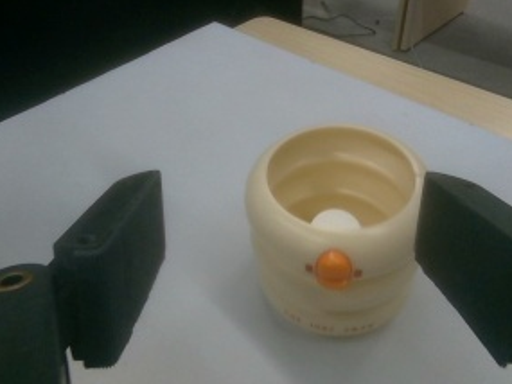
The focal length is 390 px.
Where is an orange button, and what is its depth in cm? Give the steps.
Location: (333, 268)
Opposite edges: (315, 269), (353, 269)
Span in pixels = 353 - 315 = 38 px
Actual span ~ 1.7 cm
Depth = focal length * actual span / span in pixels = 390 * 1.7 / 38 = 17.4 cm
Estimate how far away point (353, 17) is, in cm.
220.7
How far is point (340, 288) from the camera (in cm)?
18.8
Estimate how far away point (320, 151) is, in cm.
25.3
